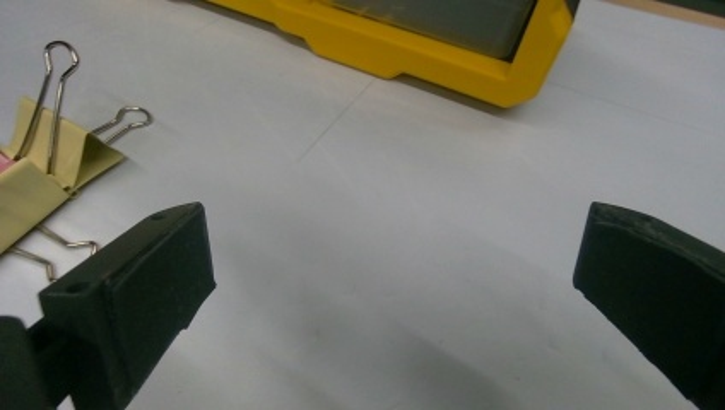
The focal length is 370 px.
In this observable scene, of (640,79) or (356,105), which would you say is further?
(640,79)

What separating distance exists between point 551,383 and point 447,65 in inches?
5.81

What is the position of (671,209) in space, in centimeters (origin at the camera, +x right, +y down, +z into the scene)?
(14.1, 0.1, 16.7)

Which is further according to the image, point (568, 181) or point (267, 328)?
point (568, 181)

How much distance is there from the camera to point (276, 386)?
0.113 meters

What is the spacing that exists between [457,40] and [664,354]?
0.539 ft

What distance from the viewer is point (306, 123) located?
0.187 meters

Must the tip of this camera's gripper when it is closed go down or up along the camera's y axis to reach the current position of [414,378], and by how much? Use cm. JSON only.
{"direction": "down", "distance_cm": 4.6}

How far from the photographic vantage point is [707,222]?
0.163m

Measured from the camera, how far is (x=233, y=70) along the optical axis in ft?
0.690

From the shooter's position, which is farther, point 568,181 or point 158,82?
point 158,82

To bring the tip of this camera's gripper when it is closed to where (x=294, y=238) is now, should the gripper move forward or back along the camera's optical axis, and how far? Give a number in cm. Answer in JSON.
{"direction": "forward", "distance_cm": 3.3}

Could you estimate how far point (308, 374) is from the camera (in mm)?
116

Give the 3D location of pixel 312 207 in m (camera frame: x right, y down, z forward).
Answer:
(-0.020, 0.001, 0.155)

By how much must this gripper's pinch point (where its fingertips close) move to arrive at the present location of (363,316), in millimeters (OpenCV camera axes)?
(-8, 30, 16)

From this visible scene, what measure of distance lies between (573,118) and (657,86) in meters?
0.076

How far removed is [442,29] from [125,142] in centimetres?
16.3

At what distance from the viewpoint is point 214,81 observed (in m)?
0.203

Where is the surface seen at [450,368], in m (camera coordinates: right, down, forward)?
(0.029, 0.053, 0.120)

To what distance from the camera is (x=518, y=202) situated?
6.45 inches

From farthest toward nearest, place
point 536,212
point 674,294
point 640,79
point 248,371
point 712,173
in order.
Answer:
point 640,79
point 712,173
point 536,212
point 248,371
point 674,294

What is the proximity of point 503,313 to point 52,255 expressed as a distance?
165mm

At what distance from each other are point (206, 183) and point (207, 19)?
0.474 ft

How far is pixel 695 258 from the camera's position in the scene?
0.210 ft

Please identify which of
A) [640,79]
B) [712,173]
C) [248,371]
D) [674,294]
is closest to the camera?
[674,294]

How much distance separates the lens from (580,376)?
121 millimetres

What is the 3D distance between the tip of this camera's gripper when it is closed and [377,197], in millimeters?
50
